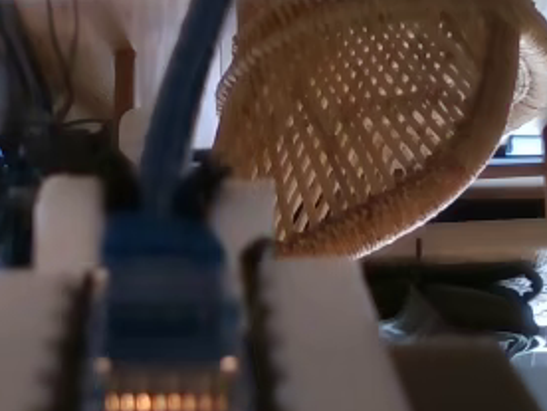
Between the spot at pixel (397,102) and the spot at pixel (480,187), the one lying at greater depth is the spot at pixel (480,187).
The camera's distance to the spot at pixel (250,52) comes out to 1.44 metres.
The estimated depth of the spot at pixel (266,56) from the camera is 1.41 metres.
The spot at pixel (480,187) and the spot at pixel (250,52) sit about 1.09 metres from each other.
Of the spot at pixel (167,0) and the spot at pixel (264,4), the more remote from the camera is the spot at pixel (167,0).
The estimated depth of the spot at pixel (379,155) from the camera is 1.25 metres.
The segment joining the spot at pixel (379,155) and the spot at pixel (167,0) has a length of 0.81 metres.
